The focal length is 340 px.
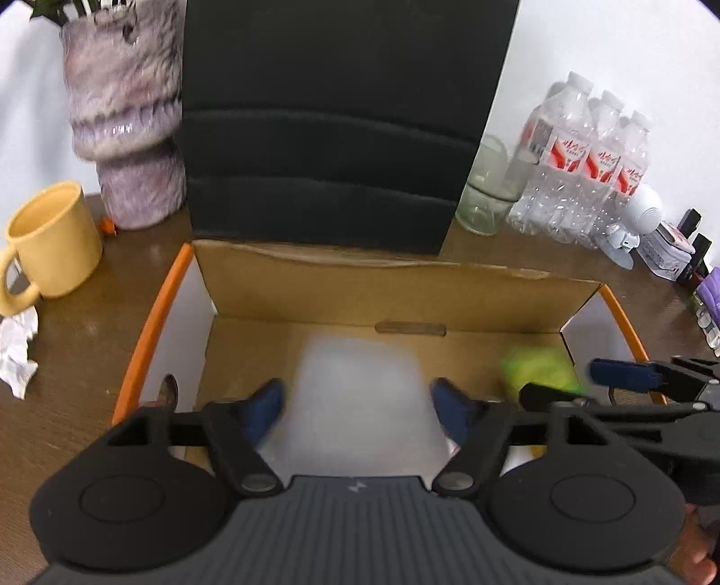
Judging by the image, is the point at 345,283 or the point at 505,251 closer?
the point at 345,283

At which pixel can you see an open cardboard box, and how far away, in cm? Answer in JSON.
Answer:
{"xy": [396, 288], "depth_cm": 22.8}

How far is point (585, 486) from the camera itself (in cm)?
4.8

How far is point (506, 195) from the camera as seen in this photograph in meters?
0.336

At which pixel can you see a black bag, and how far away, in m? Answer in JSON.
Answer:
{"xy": [342, 117], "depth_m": 0.235}

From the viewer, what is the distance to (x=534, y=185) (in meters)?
0.345

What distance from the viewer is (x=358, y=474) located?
7.20 inches

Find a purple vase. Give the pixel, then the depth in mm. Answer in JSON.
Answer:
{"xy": [126, 117], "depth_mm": 206}

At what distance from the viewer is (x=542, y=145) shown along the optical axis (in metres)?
0.313

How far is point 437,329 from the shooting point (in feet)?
0.850

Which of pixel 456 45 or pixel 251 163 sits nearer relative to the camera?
pixel 456 45

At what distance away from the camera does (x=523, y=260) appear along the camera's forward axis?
0.359 meters

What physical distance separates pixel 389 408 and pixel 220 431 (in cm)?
15.2

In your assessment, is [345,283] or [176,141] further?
[176,141]

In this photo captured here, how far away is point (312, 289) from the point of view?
0.227m

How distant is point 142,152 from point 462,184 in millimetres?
301

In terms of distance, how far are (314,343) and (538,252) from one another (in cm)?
30.5

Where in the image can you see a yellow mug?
(54,239)

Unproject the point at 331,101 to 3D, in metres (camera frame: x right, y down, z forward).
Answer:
(-0.020, -0.154, 0.226)

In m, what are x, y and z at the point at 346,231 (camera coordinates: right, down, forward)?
(-0.010, -0.065, 0.311)

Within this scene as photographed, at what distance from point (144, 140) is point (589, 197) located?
509 millimetres
